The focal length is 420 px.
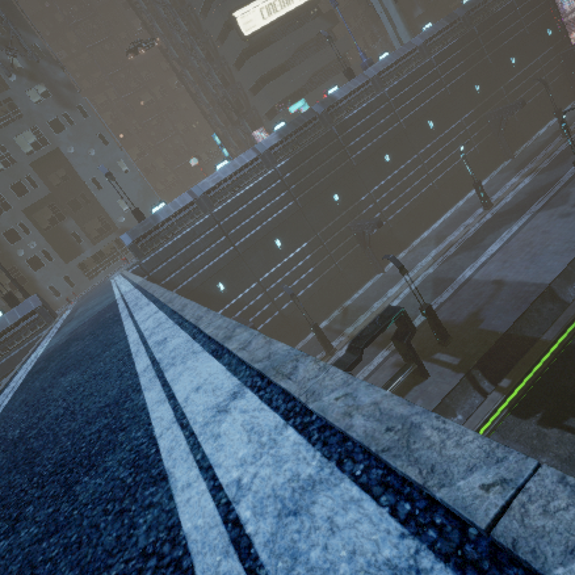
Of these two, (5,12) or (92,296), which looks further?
(5,12)

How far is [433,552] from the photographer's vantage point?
4.35ft

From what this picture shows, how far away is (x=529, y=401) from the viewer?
713 inches

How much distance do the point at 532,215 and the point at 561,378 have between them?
14.5 metres

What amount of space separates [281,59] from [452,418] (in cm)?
3866

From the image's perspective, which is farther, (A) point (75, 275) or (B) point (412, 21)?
(B) point (412, 21)

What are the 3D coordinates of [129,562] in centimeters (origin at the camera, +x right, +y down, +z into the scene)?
(-77, 132, 205)

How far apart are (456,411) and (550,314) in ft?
23.3

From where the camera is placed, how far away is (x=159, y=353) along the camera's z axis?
4.93 m

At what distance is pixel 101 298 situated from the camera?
17.9 meters

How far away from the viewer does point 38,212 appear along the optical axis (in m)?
38.5

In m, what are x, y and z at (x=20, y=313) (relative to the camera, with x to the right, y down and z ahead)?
(-16.55, 1.54, 25.43)

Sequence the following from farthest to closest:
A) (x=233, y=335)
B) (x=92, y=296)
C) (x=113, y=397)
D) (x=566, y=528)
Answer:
(x=92, y=296) → (x=113, y=397) → (x=233, y=335) → (x=566, y=528)

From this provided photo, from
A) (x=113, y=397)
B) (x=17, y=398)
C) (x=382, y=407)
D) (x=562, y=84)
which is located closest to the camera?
(x=382, y=407)

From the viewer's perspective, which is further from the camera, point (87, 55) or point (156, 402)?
point (87, 55)

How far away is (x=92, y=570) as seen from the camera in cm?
216

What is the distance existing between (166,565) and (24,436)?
4501 millimetres

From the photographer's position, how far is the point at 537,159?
3630 cm

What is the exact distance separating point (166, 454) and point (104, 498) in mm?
484

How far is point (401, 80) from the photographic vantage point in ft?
115

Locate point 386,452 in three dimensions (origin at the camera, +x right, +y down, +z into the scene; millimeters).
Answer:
(385, 642, 1685)

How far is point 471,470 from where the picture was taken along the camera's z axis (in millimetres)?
1417

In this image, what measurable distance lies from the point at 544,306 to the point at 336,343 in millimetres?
12608
